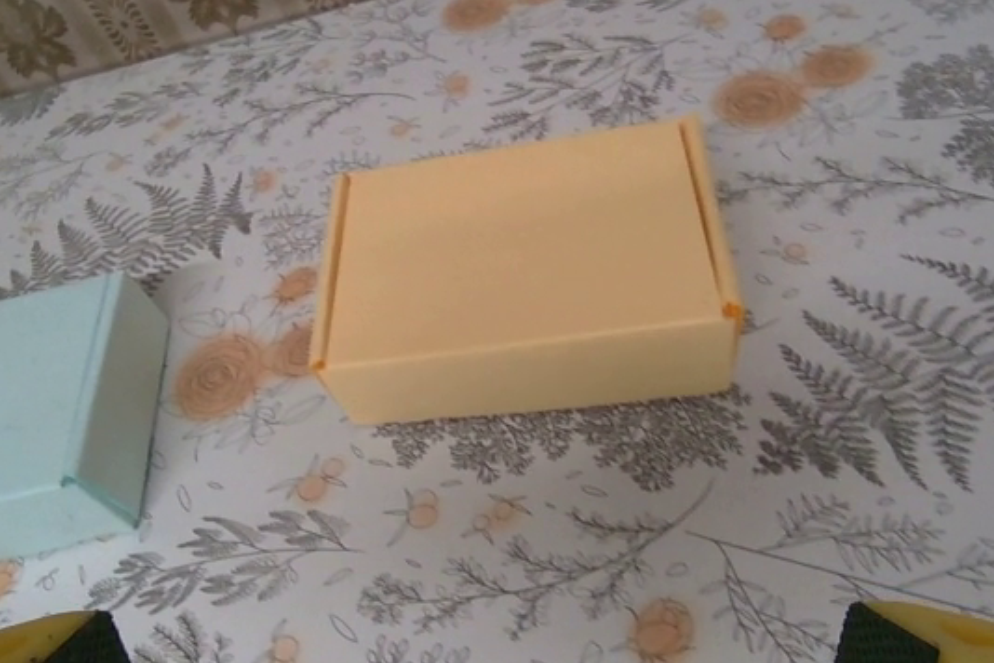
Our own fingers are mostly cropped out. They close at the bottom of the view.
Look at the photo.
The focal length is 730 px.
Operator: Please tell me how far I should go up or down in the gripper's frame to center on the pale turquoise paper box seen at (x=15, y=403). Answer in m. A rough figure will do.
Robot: 0.06 m down.
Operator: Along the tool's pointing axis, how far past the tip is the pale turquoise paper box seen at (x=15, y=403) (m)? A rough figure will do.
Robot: Roughly 0.18 m.
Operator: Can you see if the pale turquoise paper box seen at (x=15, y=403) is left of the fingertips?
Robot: Yes
